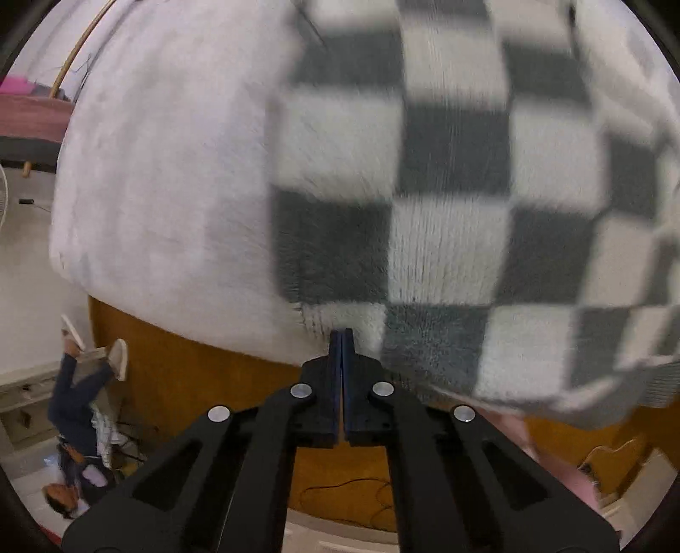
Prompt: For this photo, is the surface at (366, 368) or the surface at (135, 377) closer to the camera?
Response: The surface at (366, 368).

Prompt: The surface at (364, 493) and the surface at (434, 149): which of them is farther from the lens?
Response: The surface at (364, 493).

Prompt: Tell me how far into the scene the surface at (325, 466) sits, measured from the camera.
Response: Approx. 0.748 meters.

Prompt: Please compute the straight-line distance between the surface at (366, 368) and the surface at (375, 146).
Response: Approx. 0.099 meters.

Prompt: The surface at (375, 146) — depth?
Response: Approx. 0.113 meters.

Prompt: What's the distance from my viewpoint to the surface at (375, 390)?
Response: Approx. 0.079 meters.

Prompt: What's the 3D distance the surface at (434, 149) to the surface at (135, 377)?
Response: Approx. 1.714 meters.

